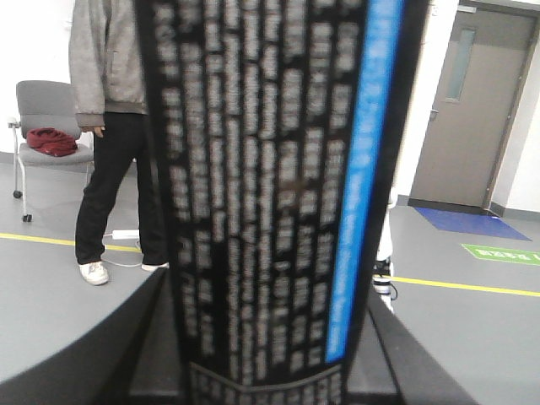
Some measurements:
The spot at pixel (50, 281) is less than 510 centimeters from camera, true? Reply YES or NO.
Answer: YES
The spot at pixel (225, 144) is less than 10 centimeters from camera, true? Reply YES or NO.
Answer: YES
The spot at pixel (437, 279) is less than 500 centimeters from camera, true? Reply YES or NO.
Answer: YES
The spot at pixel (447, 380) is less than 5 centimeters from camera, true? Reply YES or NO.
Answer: NO
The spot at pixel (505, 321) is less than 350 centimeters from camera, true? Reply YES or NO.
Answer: YES
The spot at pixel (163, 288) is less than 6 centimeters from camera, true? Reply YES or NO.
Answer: NO
